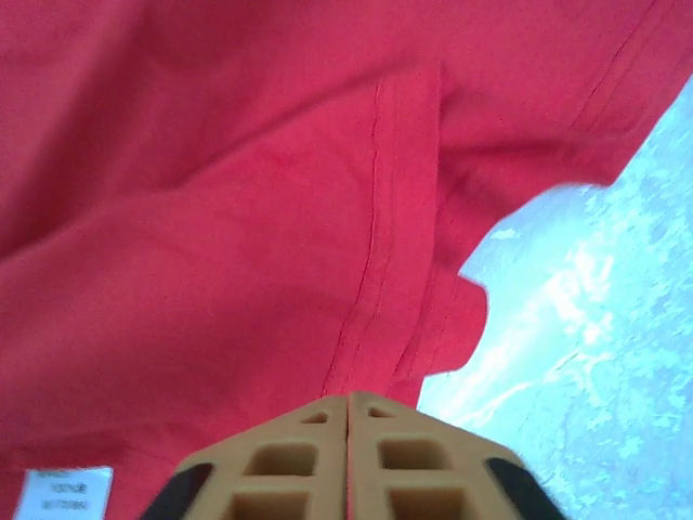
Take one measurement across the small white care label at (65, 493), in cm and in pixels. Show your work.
Actual size ~ 3.3 cm
Endpoints: (22, 493), (108, 493)
Size in pixels = 108 - 22 = 86 px
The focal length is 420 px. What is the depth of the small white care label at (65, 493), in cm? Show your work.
Depth = focal length * actual size / size in pixels = 420 * 3.3 / 86 = 16.1 cm
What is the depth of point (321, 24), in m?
0.164
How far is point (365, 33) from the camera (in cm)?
16.5
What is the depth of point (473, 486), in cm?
5.7
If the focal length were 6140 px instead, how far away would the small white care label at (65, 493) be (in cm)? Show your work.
Depth = focal length * actual size / size in pixels = 6140 * 3.3 / 86 = 235.6 cm
